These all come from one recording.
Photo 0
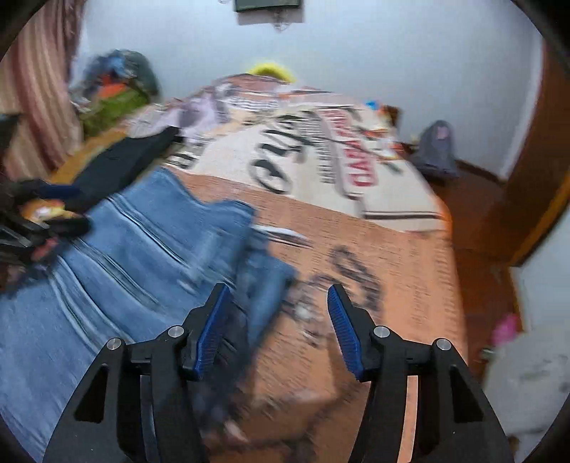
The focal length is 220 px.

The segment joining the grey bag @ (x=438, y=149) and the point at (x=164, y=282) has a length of 1.529 meters.
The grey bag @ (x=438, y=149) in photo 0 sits 1.041 meters from the camera.
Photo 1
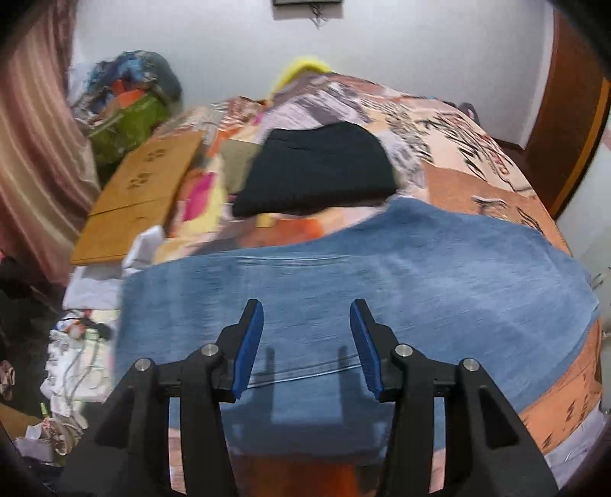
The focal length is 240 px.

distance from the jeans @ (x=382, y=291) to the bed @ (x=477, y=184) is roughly 0.343 meters
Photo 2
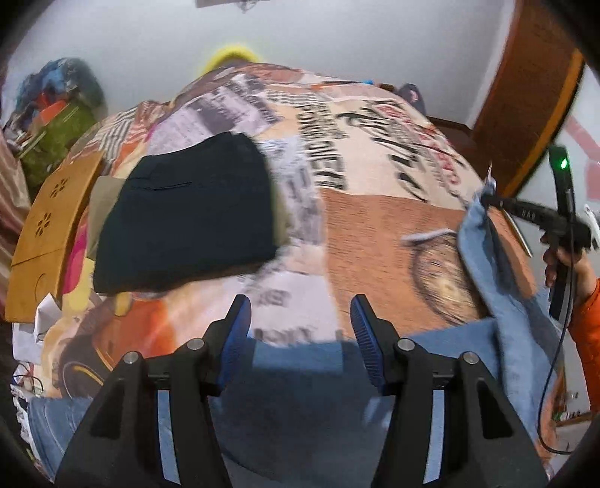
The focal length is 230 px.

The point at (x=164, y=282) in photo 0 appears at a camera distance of 0.121 meters.
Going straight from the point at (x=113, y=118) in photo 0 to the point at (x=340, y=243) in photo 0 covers 1.696 meters.
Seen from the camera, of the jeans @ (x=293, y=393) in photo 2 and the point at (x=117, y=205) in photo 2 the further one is the point at (x=117, y=205) in photo 2.
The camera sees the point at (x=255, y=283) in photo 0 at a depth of 0.149 meters.
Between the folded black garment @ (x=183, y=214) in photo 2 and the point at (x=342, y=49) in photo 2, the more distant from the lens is the point at (x=342, y=49) in photo 2.
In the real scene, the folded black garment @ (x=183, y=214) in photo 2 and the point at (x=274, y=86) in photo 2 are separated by 0.429 meters, point to point.
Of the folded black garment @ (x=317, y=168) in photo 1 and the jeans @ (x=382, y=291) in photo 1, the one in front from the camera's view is the jeans.
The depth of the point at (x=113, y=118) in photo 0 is 1.053 meters.
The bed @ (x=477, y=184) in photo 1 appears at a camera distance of 0.350 meters.
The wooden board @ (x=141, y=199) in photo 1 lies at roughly 0.483 meters from the camera.
